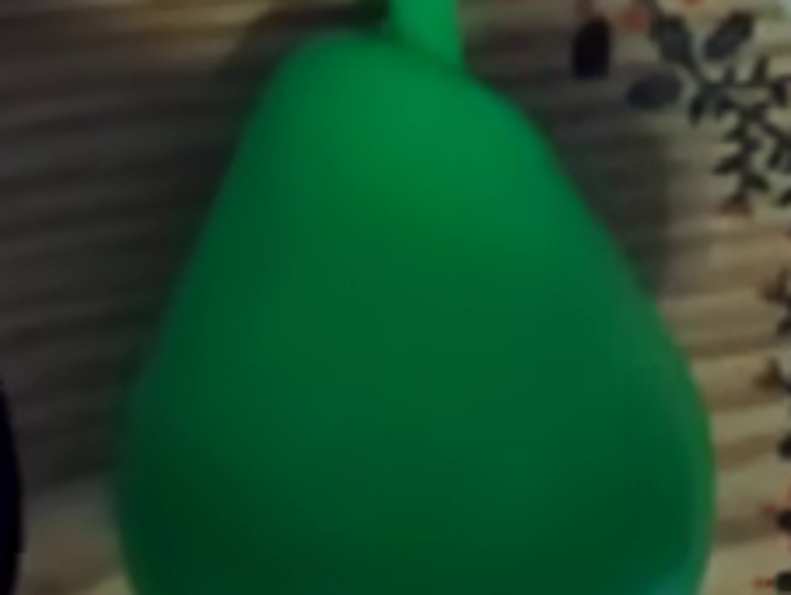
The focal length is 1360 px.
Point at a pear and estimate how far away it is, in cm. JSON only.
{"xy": [418, 463], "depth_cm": 13.7}
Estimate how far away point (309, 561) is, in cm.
13.8
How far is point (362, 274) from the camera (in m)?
0.141
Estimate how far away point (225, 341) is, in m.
0.143
